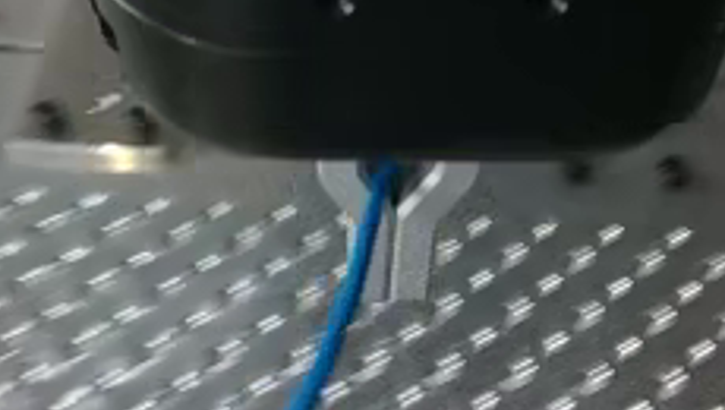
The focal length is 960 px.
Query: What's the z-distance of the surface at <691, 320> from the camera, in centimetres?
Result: 28 centimetres
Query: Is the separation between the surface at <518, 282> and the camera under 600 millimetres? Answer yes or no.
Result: yes
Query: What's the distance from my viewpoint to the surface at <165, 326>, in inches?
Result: 10 inches
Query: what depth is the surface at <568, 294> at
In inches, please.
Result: 11 inches
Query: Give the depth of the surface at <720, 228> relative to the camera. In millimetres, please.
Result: 298 millimetres
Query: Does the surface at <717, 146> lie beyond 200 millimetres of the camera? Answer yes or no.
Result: yes
